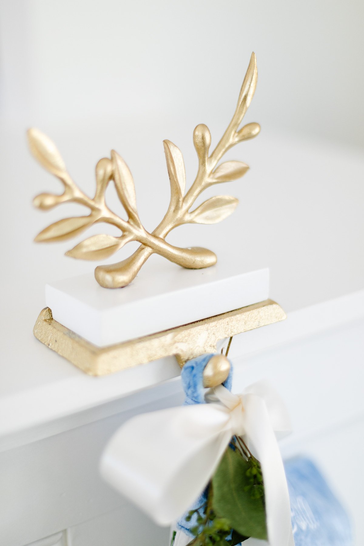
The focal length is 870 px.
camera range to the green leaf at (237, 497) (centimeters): 50.0
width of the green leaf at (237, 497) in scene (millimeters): 29
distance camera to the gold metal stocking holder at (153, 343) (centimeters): 49.7
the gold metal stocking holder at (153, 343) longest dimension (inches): 5.7
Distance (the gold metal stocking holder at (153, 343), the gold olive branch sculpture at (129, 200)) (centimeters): 8.3
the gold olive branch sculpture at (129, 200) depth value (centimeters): 49.6
